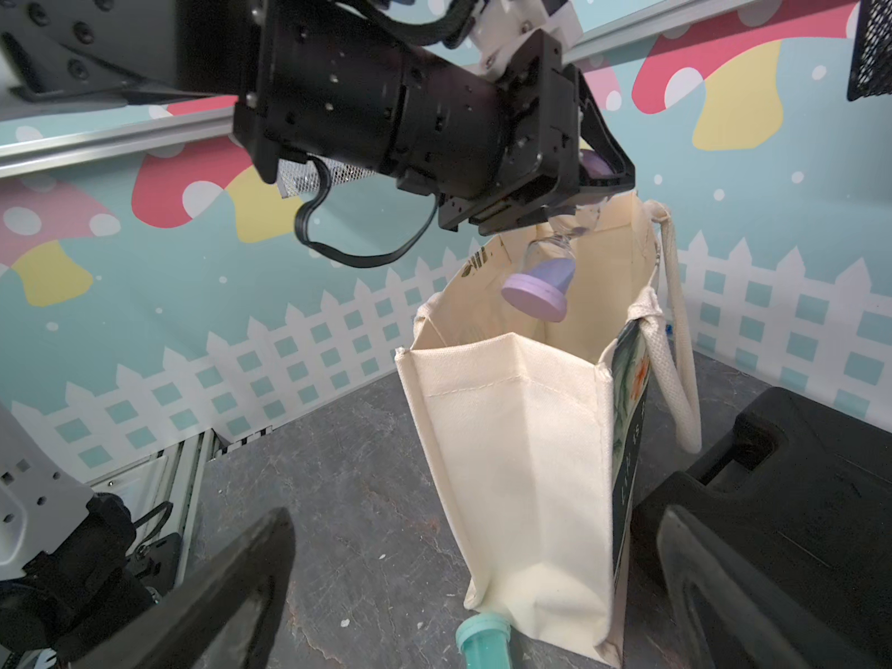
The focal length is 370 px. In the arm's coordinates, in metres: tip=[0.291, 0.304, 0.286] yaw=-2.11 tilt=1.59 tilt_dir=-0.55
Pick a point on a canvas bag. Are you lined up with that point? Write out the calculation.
Canvas bag: pixel (508, 450)
Spot straight below the gripper: below the image
Gap right in the image ≈ 0.003 m
Gap up in the image ≈ 0.122 m
Image right, in the arm's axes = (cos(yaw), sin(yaw)) = (cos(-2.11), sin(-2.11)) = (-0.513, -0.858)
Image up, in the arm's axes = (-sin(yaw), cos(yaw)) = (0.858, -0.513)
Move = gap right × image right + gap up × image up = 0.003 × (-0.513, -0.858) + 0.122 × (0.858, -0.513) = (0.103, -0.065) m
Target = tip + move = (0.291, 0.304) + (0.103, -0.065) = (0.394, 0.239) m
Distance to move = √(0.103² + (-0.065)²) = 0.122 m
Lined up (within 0.02 m)? 0.122 ≥ 0.02, so no
